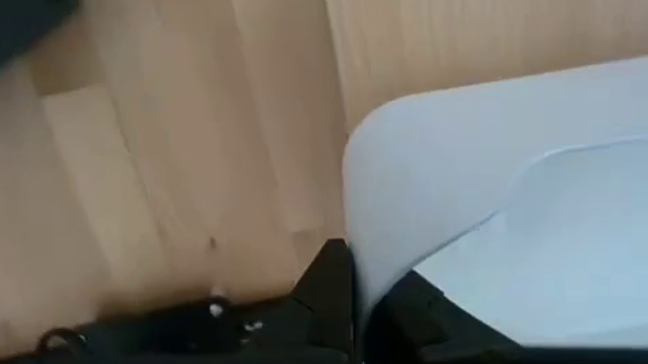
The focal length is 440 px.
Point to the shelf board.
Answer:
[455, 16]

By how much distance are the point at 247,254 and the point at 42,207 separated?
0.496 ft

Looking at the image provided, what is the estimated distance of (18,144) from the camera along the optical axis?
0.29 metres

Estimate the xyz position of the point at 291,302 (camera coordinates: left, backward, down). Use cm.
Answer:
(0.6, -7.3, 2.0)

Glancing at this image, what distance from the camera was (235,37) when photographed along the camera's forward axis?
0.29 m

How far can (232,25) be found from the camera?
11.22 inches

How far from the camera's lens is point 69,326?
1.100 feet

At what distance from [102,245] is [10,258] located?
69 millimetres

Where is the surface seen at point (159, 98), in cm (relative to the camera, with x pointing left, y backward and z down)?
(11.1, -29.3, -5.6)

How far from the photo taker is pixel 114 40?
0.28 meters

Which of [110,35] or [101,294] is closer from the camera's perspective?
[110,35]

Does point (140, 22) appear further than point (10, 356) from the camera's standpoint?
No

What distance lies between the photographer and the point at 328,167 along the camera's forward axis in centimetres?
32.3

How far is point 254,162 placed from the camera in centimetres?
31.5

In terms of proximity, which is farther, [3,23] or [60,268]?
[60,268]

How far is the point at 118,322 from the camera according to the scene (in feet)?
1.09

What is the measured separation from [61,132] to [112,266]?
105 mm

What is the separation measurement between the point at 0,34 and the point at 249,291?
243 mm
